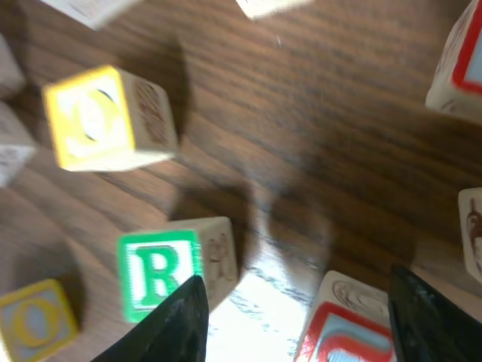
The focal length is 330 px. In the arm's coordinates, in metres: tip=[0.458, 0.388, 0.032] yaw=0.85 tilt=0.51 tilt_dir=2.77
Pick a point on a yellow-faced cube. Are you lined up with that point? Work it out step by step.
Yellow-faced cube: pixel (22, 326)
Where the gripper would land: (303, 272)
Offset right in the image ≈ -0.110 m
Offset up in the image ≈ -0.022 m
Image right, in the arm's axes = (cos(yaw), sin(yaw)) = (cos(0.85), sin(0.85)) = (0.660, 0.751)
Image up, in the arm's axes = (-sin(yaw), cos(yaw)) = (-0.751, 0.660)
Move = offset right * image right + offset up * image up = -0.110 * (0.660, 0.751) + (-0.022) * (-0.751, 0.660) = (-0.056, -0.097) m
New position = tip + move = (0.458, 0.388) + (-0.056, -0.097) = (0.402, 0.291) m
Length of the move = sqrt((-0.056)^2 + (-0.097)^2) = 0.112 m
Lined up (within 0.02 m)? 0.112 >= 0.02, so no
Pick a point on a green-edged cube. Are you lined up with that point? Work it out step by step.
Green-edged cube: pixel (187, 249)
Where the gripper would land: (303, 272)
Offset right in the image ≈ -0.034 m
Offset up in the image ≈ 0.013 m
Image right, in the arm's axes = (cos(yaw), sin(yaw)) = (cos(0.85), sin(0.85)) = (0.660, 0.751)
Image up, in the arm's axes = (-sin(yaw), cos(yaw)) = (-0.751, 0.660)
Move = offset right * image right + offset up * image up = -0.034 * (0.660, 0.751) + 0.013 * (-0.751, 0.660) = (-0.032, -0.017) m
New position = tip + move = (0.458, 0.388) + (-0.032, -0.017) = (0.426, 0.371) m
Length of the move = sqrt((-0.032)^2 + (-0.017)^2) = 0.036 m
Lined up (within 0.02 m)? 0.036 >= 0.02, so no
